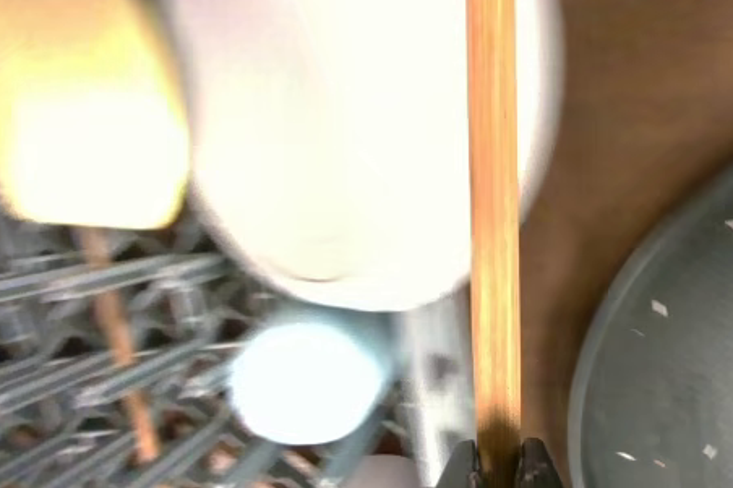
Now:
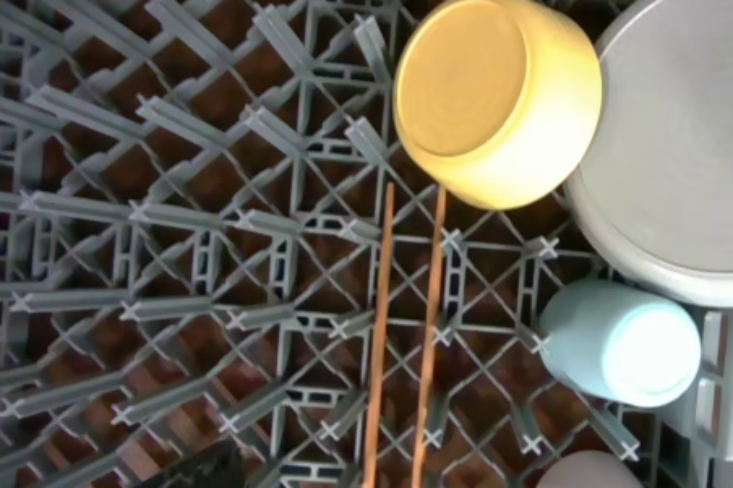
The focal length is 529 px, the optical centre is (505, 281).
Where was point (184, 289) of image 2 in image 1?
out of view
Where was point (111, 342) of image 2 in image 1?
out of view
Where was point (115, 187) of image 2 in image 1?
out of view
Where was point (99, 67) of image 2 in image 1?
out of view
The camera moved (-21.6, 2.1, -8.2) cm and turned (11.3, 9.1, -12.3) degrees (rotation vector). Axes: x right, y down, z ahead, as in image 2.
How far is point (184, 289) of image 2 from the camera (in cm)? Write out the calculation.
In image 1: out of view, so can't triangulate
Estimated depth ≈ 34.2 cm
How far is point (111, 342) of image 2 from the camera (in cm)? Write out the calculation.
In image 1: out of view, so can't triangulate
Estimated depth ≈ 34.0 cm
